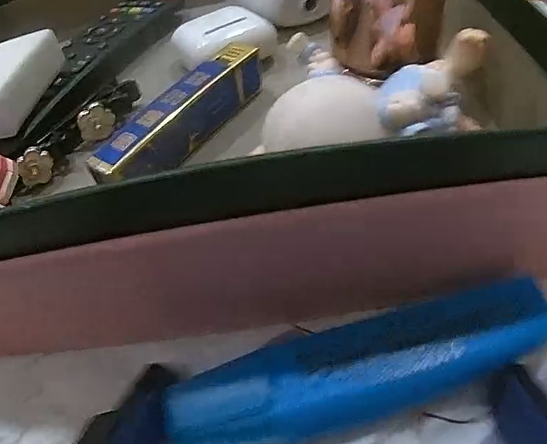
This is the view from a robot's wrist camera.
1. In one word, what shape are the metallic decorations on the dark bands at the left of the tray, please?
Flowers
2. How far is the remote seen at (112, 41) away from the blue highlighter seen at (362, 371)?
Around 20.0 cm.
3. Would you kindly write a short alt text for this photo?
A blurry blue object between dark gripper jaws in front of a green-rimmed, pink-sided tray of small household items.
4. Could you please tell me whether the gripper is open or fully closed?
The gripper is not fully closed, as its dark jaws are spread apart at either end of an object.
